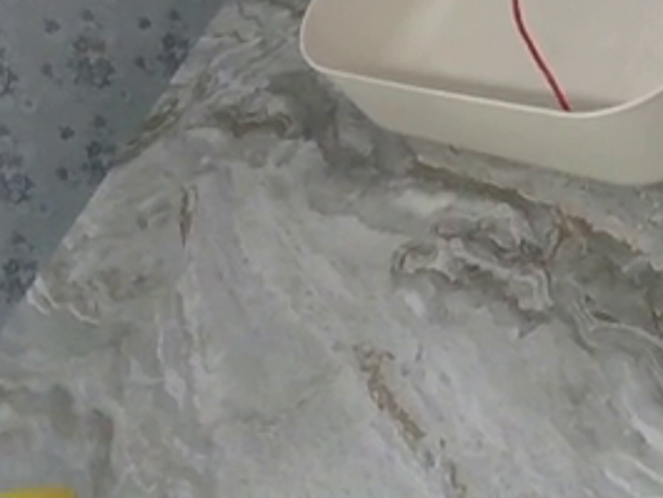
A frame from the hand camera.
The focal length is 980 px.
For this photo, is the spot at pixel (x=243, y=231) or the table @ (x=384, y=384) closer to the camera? Going with the table @ (x=384, y=384).
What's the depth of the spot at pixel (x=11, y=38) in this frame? It's roughly 74.4 centimetres from the lens.
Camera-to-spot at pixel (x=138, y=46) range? Around 82.3 centimetres.
